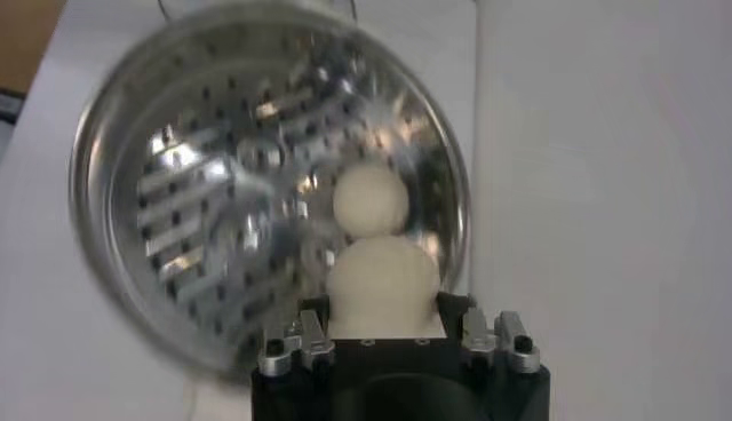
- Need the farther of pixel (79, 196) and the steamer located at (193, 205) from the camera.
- The steamer located at (193, 205) is more distant.
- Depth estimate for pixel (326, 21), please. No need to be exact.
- 32 cm.
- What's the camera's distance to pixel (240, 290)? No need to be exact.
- Roughly 31 cm from the viewpoint.
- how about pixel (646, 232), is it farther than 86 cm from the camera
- no
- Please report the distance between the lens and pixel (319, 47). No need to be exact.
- It's about 34 cm away.
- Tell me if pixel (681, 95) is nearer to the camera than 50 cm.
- yes
